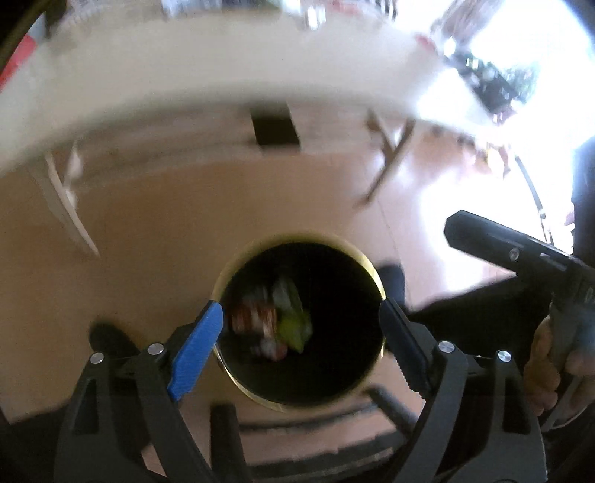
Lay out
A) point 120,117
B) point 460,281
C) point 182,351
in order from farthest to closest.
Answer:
1. point 460,281
2. point 120,117
3. point 182,351

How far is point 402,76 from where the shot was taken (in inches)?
8.65

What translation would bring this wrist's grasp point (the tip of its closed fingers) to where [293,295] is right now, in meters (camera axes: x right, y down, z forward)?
(-0.009, 0.084, 0.358)

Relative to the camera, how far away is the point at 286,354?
17.77 inches

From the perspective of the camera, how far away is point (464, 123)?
0.237m

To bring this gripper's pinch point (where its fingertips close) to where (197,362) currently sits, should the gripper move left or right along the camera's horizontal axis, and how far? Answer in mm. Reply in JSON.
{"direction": "left", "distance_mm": 41}

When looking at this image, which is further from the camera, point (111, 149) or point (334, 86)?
point (111, 149)

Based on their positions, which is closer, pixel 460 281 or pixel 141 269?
pixel 141 269

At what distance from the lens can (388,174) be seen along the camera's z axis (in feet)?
1.787

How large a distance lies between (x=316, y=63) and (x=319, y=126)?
304 mm

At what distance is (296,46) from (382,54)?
0.160 metres

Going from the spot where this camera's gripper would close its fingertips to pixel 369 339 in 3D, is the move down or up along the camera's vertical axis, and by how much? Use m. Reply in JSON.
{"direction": "down", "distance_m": 0.124}

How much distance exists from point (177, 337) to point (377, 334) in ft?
1.014

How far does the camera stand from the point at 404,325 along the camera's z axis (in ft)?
0.288

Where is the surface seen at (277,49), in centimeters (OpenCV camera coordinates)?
(-1.9, -17.7, 15.6)

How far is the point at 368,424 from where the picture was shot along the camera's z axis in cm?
48.1

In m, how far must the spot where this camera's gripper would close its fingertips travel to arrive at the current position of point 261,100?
0.133

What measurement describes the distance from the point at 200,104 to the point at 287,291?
417 millimetres

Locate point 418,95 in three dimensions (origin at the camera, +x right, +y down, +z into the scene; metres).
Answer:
(0.148, -0.179, 0.210)

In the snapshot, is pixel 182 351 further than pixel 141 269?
No

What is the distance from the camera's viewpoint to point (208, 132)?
36.8cm

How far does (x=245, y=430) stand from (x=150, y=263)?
42.9cm

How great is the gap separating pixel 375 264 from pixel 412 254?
0.165m

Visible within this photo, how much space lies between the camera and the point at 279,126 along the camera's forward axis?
1.283ft

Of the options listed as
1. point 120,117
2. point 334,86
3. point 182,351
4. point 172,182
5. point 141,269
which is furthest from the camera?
point 172,182

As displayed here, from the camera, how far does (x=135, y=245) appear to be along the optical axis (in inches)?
18.01

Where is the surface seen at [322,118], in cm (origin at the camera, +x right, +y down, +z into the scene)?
(5.4, -27.3, 45.8)
